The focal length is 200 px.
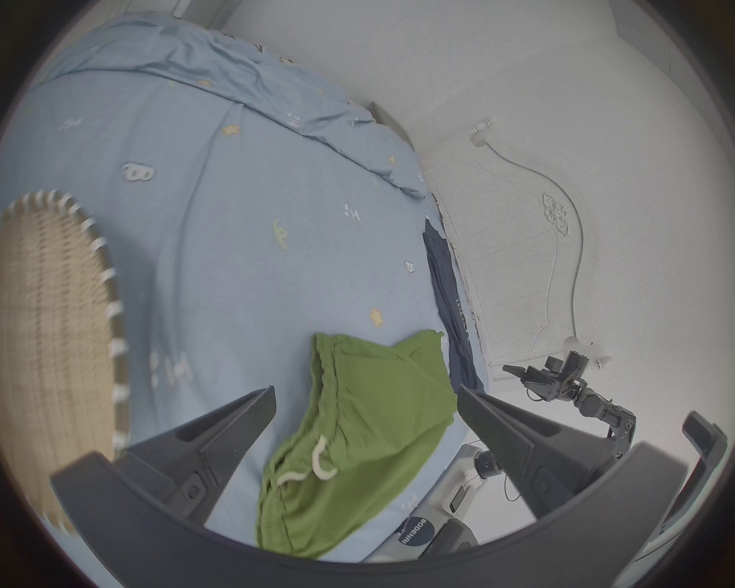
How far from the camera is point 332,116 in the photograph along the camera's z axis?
43.2cm

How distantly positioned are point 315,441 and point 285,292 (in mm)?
188

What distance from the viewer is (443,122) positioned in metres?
1.11

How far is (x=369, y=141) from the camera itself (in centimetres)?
54.4

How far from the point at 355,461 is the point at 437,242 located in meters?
0.77

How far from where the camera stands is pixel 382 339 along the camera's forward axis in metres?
0.38

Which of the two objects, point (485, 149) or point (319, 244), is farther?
point (485, 149)

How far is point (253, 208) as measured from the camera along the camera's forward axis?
0.26 metres

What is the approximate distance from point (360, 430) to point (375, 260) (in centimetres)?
33.8

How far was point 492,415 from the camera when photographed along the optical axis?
6.3 cm

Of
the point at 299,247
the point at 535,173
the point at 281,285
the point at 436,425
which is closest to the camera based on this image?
the point at 281,285

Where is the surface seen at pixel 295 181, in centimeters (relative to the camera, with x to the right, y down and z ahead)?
(-13.7, -21.7, 33.7)

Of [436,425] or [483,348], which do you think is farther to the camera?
[483,348]

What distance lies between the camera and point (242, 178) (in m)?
0.25

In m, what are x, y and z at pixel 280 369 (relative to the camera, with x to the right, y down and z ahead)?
(-0.107, 0.092, 0.224)

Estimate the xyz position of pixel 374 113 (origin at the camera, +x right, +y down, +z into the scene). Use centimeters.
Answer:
(4.8, -120.5, 103.5)

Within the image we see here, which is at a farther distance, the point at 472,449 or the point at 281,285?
the point at 472,449

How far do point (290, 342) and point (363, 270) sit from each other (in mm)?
212

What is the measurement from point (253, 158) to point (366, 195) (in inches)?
12.18

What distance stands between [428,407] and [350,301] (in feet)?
0.92

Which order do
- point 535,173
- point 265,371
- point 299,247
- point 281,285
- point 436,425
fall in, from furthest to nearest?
1. point 535,173
2. point 436,425
3. point 299,247
4. point 281,285
5. point 265,371

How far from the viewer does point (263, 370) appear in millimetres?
209

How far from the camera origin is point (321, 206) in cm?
36.8
